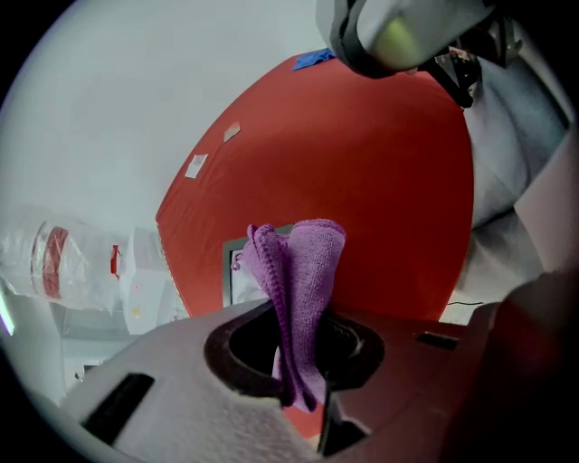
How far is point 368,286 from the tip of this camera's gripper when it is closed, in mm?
65

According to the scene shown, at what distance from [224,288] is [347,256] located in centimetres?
16.4

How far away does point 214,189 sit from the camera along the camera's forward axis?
269mm

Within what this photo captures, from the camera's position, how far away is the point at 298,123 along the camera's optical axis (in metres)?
0.22

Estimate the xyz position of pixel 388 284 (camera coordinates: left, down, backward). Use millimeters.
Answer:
(-89, 49, -104)

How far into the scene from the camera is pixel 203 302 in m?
0.19

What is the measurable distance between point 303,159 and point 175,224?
376 mm

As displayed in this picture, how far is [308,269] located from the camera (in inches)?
3.16

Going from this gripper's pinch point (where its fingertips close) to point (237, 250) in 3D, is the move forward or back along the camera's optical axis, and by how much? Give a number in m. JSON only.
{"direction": "forward", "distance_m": 0.067}

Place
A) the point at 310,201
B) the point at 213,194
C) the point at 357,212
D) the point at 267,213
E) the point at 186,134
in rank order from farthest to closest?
the point at 186,134 > the point at 213,194 > the point at 267,213 > the point at 310,201 > the point at 357,212

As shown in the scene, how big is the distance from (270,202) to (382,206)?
13.9 cm

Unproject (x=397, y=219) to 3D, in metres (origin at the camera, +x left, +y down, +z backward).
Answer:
(-0.107, -0.012, -0.115)

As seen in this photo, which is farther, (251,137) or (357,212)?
(251,137)

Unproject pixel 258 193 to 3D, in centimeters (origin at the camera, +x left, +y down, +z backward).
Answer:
(4.9, -5.8, -20.5)

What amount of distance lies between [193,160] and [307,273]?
538 mm

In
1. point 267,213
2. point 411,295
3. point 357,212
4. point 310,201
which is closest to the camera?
point 411,295

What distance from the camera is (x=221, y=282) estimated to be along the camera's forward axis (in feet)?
0.61

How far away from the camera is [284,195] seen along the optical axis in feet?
0.60

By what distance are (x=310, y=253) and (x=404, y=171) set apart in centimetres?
14.9

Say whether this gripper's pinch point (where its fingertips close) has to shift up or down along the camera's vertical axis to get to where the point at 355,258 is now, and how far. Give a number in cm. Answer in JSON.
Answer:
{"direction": "up", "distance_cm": 2.7}

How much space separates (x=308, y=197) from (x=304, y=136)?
125 mm

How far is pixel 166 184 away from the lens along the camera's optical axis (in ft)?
1.45

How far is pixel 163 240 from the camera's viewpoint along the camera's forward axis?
1.119 feet

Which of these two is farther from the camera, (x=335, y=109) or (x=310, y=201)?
(x=335, y=109)

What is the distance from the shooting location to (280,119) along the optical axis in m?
0.25

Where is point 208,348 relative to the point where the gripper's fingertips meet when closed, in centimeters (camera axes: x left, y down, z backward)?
(3.9, -0.9, 7.3)

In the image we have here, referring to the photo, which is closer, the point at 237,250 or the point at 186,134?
the point at 237,250
